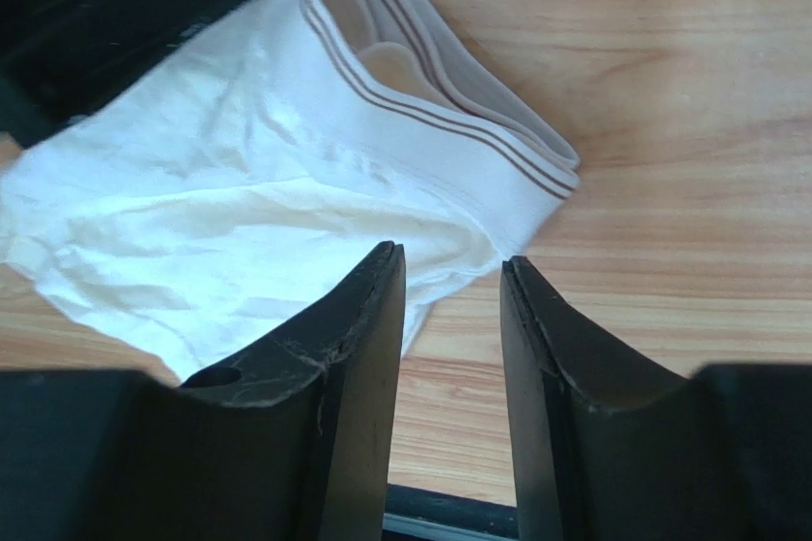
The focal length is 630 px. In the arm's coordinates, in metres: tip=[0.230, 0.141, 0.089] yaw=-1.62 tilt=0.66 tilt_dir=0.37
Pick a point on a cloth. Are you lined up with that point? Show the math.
Cloth: at (320, 137)
Spot straight below the gripper: (501, 204)
Gap right in the image ≈ -0.060 m
Gap up in the image ≈ 0.019 m
Image right, in the arm's axes = (cos(yaw), sin(yaw)) = (cos(-1.62), sin(-1.62)) = (-0.049, -0.999)
Image up, in the arm's axes = (-sin(yaw), cos(yaw)) = (0.999, -0.049)
Move = gap right × image right + gap up × image up = -0.060 × (-0.049, -0.999) + 0.019 × (0.999, -0.049) = (0.022, 0.059) m
Goal = tip + move = (0.230, 0.141) + (0.022, 0.059) = (0.252, 0.200) m
Length of the move = √(0.022² + 0.059²) = 0.063 m
Lined up (within 0.02 m)? 0.063 ≥ 0.02, so no
